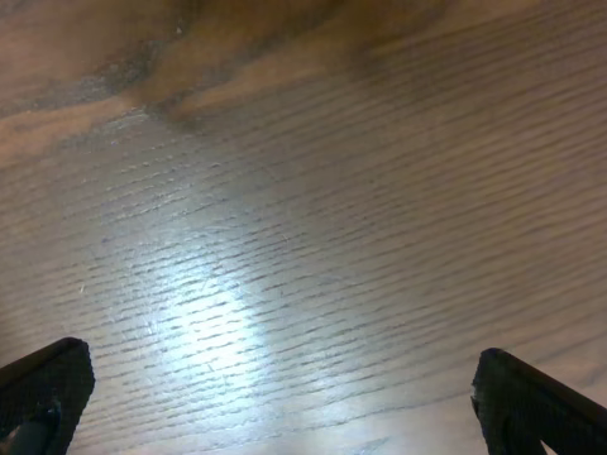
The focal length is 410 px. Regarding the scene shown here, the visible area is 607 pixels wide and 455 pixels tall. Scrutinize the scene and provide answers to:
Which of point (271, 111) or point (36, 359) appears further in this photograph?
point (271, 111)

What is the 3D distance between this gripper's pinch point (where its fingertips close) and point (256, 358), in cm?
9.8

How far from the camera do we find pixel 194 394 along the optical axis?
19.2cm

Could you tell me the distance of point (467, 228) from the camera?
0.577ft

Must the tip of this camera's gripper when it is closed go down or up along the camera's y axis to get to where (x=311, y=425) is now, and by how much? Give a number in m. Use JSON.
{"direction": "down", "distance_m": 0.063}

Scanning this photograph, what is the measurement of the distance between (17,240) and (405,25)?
0.569ft

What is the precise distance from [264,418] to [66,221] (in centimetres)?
12.9

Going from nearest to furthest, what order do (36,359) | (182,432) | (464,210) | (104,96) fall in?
(36,359) < (104,96) < (464,210) < (182,432)

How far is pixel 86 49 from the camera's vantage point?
142 mm

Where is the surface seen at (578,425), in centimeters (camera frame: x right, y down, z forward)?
(4.3, 3.1, 6.7)

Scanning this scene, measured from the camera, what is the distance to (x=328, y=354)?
190mm

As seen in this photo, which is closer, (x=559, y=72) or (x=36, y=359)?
(x=36, y=359)

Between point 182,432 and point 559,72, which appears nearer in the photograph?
point 559,72

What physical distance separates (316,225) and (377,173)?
0.105ft

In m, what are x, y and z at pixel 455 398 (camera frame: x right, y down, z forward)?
(0.074, 0.084, 0.205)

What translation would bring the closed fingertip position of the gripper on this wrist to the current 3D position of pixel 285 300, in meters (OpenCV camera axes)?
(-0.002, -0.003, 0.085)

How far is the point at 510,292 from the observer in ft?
0.62

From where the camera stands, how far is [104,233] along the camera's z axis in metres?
0.16

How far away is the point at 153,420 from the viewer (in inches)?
7.66

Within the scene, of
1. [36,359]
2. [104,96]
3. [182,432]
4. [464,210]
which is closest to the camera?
[36,359]

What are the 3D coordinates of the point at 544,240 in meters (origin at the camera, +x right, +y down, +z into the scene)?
(0.103, 0.006, 0.181)

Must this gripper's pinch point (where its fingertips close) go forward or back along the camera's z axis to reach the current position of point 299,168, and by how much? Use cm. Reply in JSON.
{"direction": "forward", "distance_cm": 6.7}

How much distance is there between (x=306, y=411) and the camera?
0.20 m

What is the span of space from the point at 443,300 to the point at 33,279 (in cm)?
17.8

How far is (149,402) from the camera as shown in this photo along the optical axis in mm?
191

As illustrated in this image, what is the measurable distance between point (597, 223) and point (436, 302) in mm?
75

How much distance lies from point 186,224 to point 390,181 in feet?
0.28
